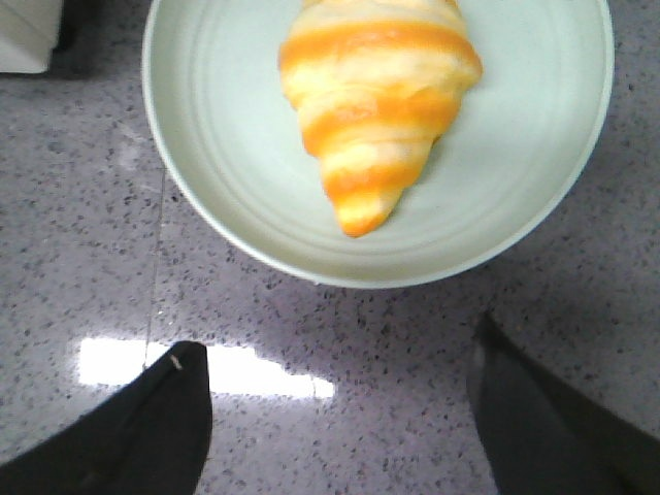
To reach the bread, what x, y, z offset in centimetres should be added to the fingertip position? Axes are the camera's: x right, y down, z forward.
[1.6, -9.3, 7.5]
